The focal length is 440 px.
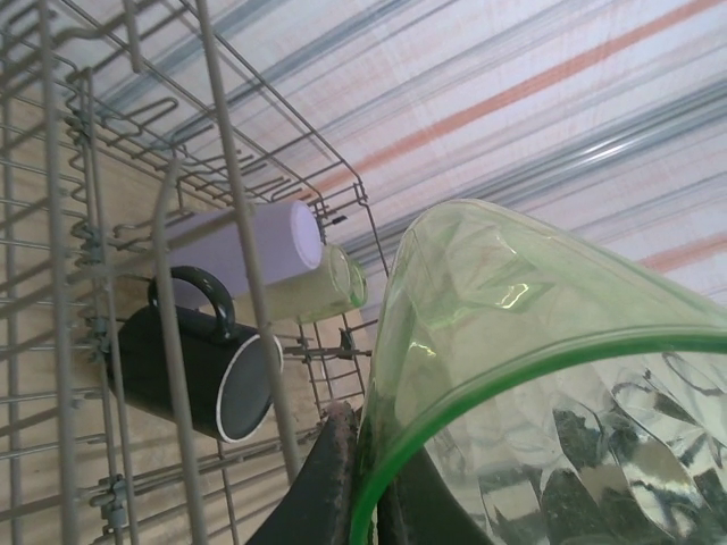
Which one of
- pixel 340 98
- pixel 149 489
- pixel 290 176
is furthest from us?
pixel 290 176

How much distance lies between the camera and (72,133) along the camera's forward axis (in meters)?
0.377

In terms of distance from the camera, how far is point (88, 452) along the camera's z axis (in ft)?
1.013

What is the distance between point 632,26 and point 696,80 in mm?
287

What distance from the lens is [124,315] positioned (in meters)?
0.377

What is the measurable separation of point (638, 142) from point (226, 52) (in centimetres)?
80.3

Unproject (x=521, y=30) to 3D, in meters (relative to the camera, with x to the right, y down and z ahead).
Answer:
(0.205, -0.301, 0.550)

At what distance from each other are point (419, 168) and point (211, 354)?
0.608 metres

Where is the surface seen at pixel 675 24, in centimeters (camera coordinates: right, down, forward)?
(45.0, -34.9, 62.4)

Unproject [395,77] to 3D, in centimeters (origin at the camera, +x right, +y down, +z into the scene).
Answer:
(4.8, -24.8, 57.1)

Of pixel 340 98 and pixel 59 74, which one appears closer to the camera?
pixel 59 74

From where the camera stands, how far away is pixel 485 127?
73.8 centimetres

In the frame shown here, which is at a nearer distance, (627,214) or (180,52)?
(180,52)

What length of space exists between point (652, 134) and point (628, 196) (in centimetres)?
12.7

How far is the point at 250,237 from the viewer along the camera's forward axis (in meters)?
0.145

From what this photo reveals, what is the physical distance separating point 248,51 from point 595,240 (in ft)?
2.430

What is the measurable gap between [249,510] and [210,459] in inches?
2.95

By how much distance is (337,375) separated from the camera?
0.679 metres

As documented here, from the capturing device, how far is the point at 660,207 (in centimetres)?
84.6

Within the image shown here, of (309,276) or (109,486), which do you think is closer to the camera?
(109,486)

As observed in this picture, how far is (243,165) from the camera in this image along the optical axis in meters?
0.627

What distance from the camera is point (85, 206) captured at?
375 mm

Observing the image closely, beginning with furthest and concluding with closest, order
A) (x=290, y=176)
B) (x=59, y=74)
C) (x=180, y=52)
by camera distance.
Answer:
(x=290, y=176)
(x=180, y=52)
(x=59, y=74)
